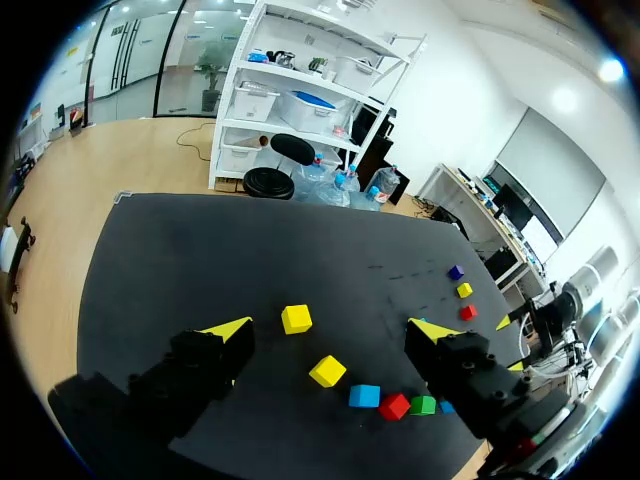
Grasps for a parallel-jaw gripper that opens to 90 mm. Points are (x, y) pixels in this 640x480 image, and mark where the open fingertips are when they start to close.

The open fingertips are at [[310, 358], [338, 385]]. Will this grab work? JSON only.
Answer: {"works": true}

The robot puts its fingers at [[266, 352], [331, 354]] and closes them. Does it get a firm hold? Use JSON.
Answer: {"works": false, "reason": "slips"}

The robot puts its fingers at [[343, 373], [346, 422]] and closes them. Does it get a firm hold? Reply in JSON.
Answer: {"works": false, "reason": "slips"}

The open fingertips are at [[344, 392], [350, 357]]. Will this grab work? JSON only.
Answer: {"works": false, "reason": "slips"}

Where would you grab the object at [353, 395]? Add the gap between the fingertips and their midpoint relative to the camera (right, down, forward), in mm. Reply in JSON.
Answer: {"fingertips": [[359, 373], [361, 420]], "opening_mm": 71, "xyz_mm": [42, 206, 228]}

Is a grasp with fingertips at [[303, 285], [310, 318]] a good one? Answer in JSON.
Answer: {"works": false, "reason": "finger_hits_object"}

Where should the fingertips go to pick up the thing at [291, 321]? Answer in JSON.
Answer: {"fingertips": [[293, 304], [299, 340]]}

